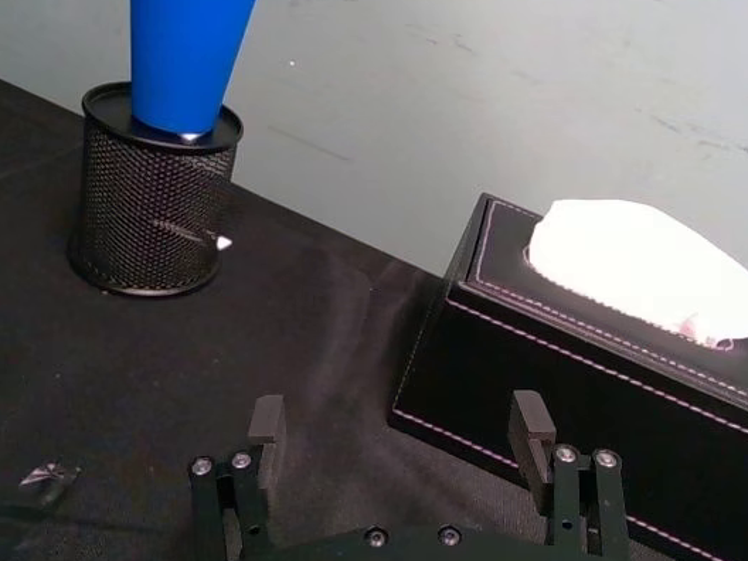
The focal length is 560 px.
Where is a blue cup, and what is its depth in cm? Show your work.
Pixel: (193, 2)
Edges: (131, 29), (236, 59)
Apparent size = sqrt((236 - 131)**2 + (59 - 29)**2) = 109 px
True size ~ 5.1 cm
Distance = focal length * true size / apparent size = 560 * 5.1 / 109 = 26.2 cm
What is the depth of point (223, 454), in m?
0.245
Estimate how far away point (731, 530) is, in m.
0.257
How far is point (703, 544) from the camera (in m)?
0.265
